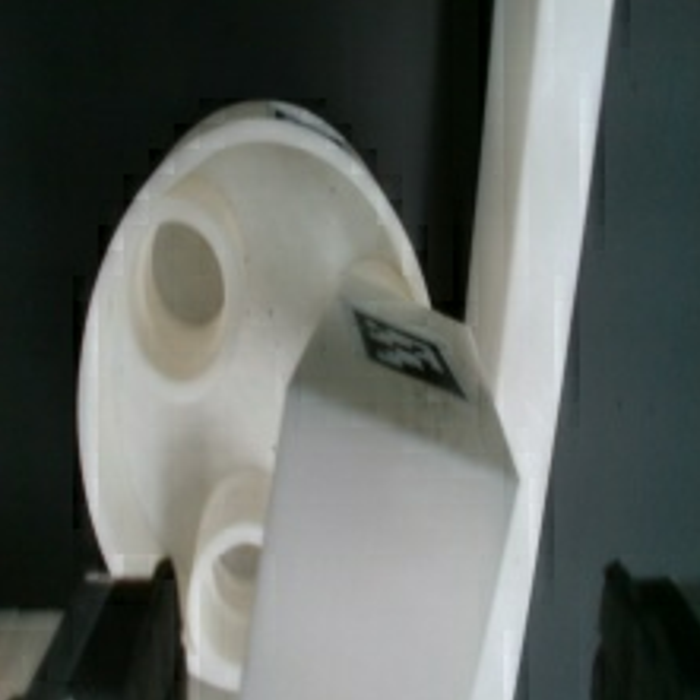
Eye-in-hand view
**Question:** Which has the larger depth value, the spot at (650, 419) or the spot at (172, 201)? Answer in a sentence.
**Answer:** Of the spot at (650, 419) and the spot at (172, 201), the more distant from the viewpoint is the spot at (650, 419).

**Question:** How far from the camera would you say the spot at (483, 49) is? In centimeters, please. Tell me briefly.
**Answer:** The depth of the spot at (483, 49) is 16.0cm.

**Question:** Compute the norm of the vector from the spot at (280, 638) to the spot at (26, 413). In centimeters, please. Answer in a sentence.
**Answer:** Measured point to point, the spot at (280, 638) and the spot at (26, 413) are 13.3cm apart.

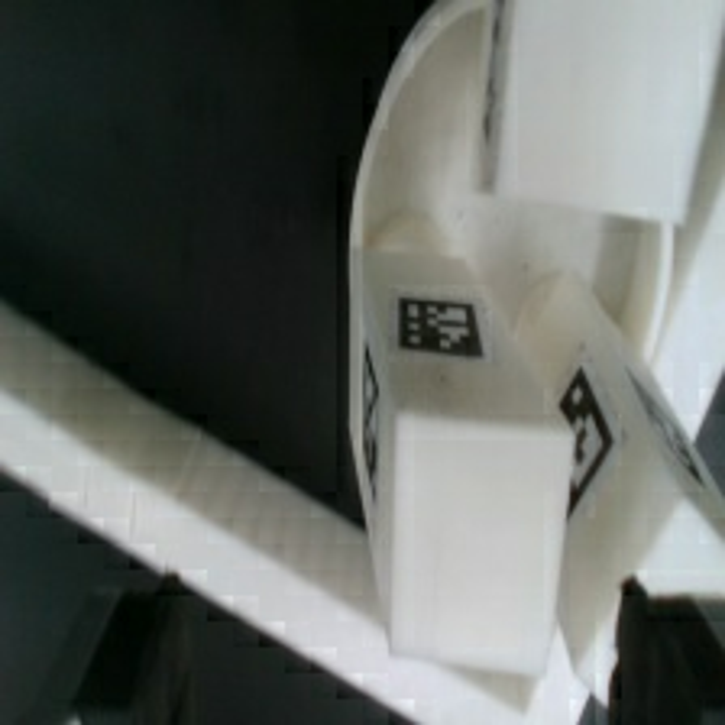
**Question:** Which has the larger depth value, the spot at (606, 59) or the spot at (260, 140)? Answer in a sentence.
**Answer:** Of the spot at (606, 59) and the spot at (260, 140), the more distant from the viewpoint is the spot at (260, 140).

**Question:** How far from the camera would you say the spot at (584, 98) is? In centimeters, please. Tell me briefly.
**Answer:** The depth of the spot at (584, 98) is 9.3cm.

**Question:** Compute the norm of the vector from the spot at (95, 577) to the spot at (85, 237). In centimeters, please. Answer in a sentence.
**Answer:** Measured point to point, the spot at (95, 577) and the spot at (85, 237) are 10.4cm apart.

